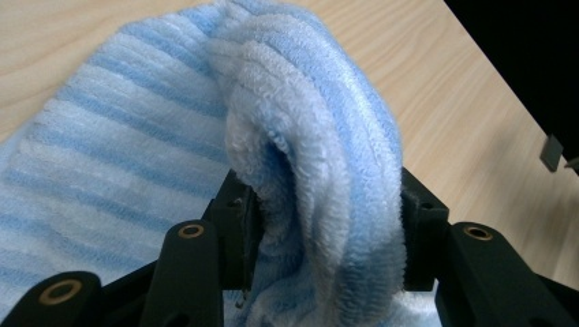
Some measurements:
Q: How much distance lies between the spot at 444,198 and the spot at 209,149, point to point? Report lengths in m.
A: 0.181
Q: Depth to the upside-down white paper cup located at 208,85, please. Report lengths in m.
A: Not found
Q: For the log: distance between the spot at 139,48 and the spot at 447,23? Report lengths in m.
A: 0.299
Q: Any towel in view? True or false?
A: True
